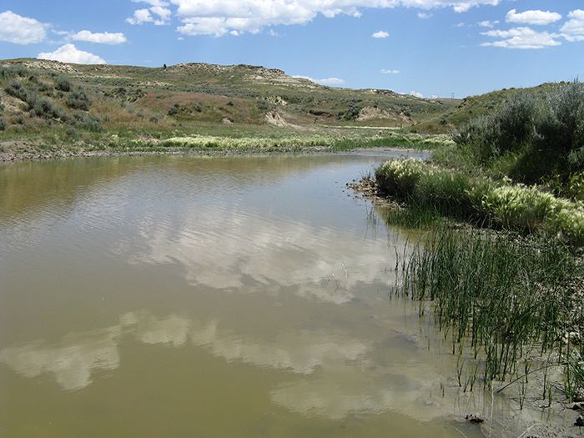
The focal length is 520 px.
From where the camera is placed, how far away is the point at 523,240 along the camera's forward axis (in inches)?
374

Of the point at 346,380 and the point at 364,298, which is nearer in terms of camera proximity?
the point at 346,380

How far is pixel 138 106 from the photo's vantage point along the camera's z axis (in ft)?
183

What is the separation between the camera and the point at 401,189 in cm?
1658

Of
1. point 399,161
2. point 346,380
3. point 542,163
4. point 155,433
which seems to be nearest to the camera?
point 155,433

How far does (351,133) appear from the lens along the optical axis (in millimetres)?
56906

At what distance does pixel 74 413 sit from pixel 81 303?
8.88 feet

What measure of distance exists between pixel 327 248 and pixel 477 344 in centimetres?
450

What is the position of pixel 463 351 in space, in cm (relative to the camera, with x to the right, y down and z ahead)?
(192, 149, 578)

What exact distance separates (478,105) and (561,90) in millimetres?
50072

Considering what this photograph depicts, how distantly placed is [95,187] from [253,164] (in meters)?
10.9

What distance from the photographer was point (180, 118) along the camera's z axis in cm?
5369

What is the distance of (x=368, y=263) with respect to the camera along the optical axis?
923cm

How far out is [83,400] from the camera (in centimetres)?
466

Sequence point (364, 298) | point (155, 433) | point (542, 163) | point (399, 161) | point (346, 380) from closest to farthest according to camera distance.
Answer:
1. point (155, 433)
2. point (346, 380)
3. point (364, 298)
4. point (542, 163)
5. point (399, 161)

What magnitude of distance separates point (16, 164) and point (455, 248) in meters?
21.6

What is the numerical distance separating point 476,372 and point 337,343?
60.5 inches

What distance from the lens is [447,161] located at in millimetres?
17719

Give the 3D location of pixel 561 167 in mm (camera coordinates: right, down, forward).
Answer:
(7116, -1364, 13602)

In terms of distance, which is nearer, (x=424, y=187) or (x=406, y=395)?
(x=406, y=395)

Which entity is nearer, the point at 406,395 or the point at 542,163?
the point at 406,395

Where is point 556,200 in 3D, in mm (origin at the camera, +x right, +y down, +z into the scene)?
(5242, -364, 10242)

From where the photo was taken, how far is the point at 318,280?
26.7ft
